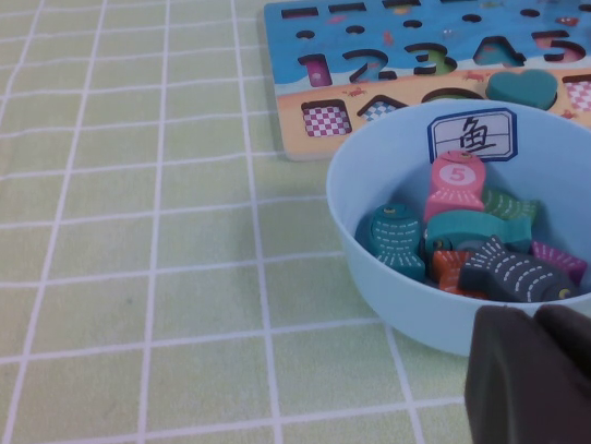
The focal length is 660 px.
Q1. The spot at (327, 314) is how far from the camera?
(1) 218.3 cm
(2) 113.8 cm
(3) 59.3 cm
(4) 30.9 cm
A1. (4)

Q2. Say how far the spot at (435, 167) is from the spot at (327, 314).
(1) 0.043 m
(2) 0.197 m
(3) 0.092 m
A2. (3)

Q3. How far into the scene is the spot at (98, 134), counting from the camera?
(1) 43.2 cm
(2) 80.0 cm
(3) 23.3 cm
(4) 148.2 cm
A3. (1)

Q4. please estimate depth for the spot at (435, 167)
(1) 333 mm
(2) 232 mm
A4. (1)

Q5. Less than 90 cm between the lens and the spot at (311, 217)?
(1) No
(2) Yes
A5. (2)

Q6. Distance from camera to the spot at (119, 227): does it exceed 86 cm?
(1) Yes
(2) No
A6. (2)

